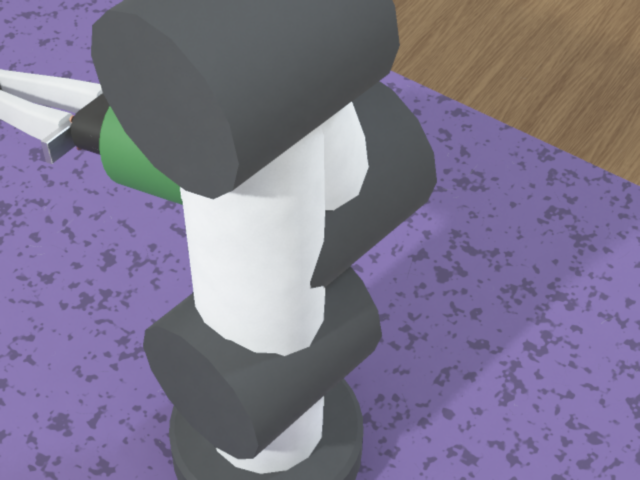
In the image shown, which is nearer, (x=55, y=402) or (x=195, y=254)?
(x=195, y=254)

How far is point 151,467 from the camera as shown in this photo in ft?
2.92

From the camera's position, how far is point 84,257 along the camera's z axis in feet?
3.31

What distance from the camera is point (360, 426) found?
0.88 m

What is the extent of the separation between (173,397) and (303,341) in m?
0.11

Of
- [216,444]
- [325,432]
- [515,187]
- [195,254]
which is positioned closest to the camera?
[195,254]

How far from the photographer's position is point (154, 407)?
922 millimetres

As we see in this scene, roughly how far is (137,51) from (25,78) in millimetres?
324

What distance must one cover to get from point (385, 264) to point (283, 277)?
317mm

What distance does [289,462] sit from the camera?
0.85 metres

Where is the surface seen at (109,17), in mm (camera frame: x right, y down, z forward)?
(-94, -99, 582)

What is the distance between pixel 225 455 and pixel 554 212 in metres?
0.35

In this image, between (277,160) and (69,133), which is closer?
(277,160)

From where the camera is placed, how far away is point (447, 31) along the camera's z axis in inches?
83.96

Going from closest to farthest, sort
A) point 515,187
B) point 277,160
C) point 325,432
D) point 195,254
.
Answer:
point 277,160
point 195,254
point 325,432
point 515,187

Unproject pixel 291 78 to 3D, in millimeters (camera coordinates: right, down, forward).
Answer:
(-13, -72, 578)

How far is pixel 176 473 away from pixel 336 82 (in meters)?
0.37

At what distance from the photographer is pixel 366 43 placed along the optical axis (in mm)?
606

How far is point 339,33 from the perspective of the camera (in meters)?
0.59

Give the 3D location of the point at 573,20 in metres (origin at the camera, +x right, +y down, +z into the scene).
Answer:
(0.418, -0.362, 2.153)

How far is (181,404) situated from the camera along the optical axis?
80.8 centimetres

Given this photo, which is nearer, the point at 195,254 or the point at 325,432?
the point at 195,254

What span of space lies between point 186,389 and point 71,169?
1.114ft
